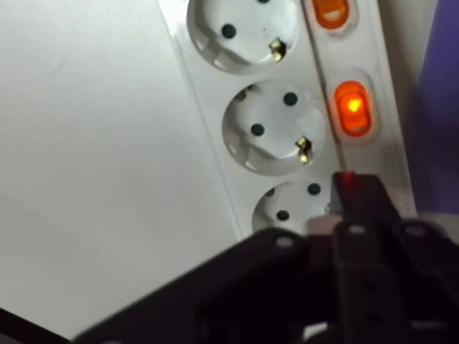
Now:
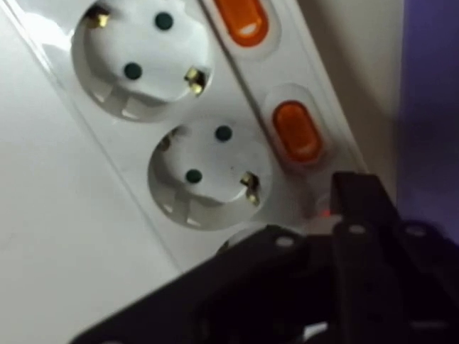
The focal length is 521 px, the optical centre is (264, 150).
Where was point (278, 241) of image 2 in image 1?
on the gripper
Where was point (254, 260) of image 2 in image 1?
on the gripper
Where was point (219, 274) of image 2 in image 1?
on the gripper
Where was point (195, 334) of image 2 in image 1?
on the gripper
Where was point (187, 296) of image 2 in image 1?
on the gripper
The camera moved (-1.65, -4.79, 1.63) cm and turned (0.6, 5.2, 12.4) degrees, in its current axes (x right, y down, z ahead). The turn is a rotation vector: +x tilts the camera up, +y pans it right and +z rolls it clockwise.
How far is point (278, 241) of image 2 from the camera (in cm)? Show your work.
Same point in image 1: it moves with the camera, so can't triangulate
Depth by eye ≈ 11.9 cm
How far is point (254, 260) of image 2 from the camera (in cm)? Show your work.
Same point in image 1: it moves with the camera, so can't triangulate
Depth by eye ≈ 11.3 cm
